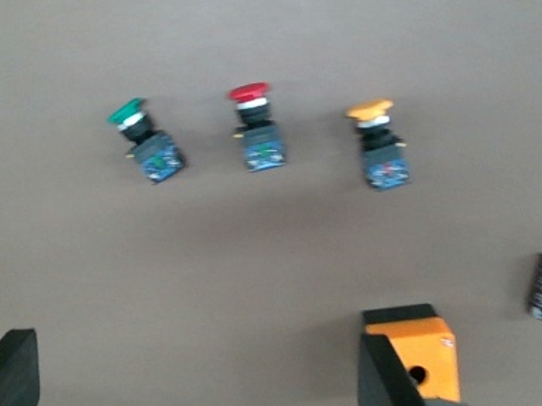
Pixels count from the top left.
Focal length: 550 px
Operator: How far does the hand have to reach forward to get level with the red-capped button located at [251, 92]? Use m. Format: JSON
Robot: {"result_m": 0.344}
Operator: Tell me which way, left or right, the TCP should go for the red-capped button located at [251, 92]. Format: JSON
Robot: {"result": "right"}
